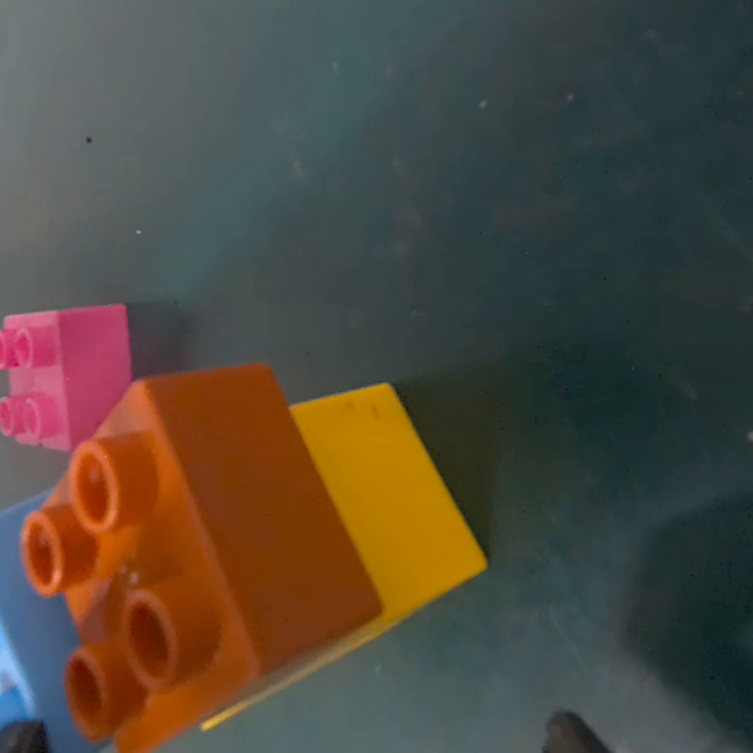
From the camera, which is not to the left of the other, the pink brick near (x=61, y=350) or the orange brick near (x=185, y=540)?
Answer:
The orange brick.
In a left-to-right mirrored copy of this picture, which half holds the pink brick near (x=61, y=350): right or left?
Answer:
Right.
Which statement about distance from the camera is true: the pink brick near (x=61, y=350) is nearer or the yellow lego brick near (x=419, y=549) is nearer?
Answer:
The yellow lego brick is nearer.
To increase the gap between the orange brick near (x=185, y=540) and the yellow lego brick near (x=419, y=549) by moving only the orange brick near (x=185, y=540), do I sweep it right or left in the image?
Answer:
Left.
